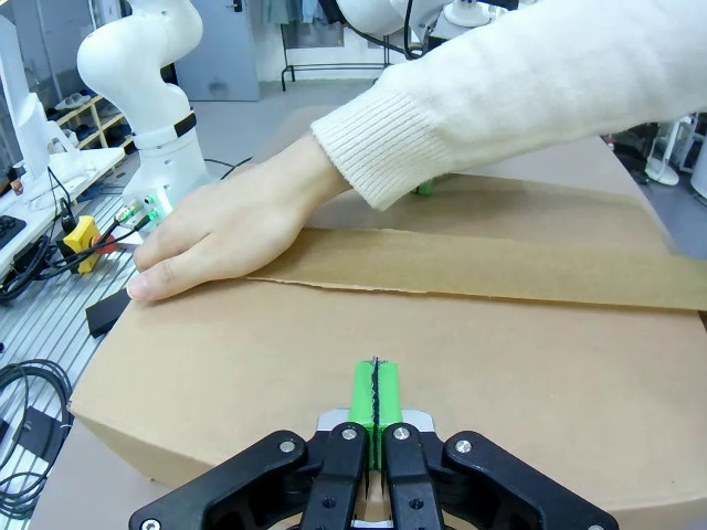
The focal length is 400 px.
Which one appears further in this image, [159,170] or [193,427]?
[159,170]

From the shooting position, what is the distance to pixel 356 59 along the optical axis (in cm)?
359.6

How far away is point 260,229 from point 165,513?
16.3 cm

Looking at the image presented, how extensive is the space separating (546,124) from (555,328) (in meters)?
0.12

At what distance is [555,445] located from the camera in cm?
13.3

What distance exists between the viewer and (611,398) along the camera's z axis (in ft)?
0.47

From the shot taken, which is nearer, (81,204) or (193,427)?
(193,427)

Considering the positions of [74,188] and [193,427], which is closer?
[193,427]

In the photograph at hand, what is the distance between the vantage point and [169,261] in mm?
209

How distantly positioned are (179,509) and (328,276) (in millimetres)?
151

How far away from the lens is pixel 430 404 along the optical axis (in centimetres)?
15.0

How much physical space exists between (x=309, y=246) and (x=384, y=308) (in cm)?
7.1

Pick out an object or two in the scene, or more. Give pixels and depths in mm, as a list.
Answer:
- lid (554,377): 161 mm

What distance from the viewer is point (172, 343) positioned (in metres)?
0.18

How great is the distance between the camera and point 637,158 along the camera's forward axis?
2.22m

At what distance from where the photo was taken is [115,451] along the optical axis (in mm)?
188

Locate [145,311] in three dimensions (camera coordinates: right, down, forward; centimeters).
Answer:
(-11.9, 2.2, 20.5)

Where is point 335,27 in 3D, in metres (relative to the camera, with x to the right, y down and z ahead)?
(-0.189, -2.424, 3.402)
